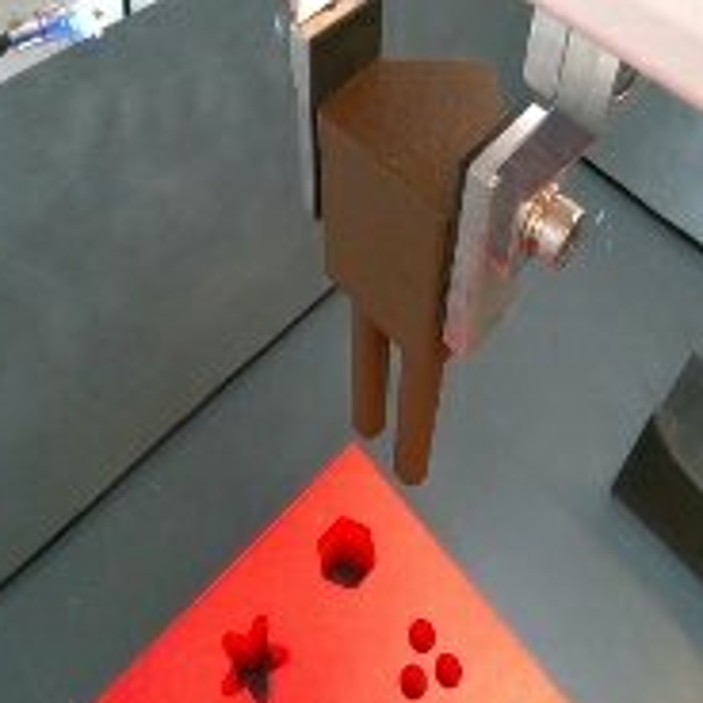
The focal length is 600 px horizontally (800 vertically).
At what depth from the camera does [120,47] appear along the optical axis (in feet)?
1.376

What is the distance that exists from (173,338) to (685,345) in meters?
0.422

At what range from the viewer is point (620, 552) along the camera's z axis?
1.357ft

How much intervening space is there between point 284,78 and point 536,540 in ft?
1.079

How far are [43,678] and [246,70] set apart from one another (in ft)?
1.139

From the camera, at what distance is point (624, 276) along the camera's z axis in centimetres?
54.1

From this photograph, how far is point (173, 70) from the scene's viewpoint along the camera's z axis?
43.9 centimetres

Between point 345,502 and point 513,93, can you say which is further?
point 513,93

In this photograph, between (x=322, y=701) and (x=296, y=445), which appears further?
(x=296, y=445)

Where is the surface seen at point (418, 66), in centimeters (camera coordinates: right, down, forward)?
(1.6, -5.1, 14.5)

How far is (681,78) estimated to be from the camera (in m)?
0.067

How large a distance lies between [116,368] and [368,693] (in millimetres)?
242

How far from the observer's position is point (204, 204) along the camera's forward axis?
1.495ft

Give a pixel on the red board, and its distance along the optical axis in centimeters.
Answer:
(338, 697), 31.7 centimeters

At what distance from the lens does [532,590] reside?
399 mm

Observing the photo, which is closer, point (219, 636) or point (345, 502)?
point (219, 636)

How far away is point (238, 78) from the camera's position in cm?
46.4

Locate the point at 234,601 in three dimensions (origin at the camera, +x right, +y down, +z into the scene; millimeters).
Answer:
(-66, 107, 341)
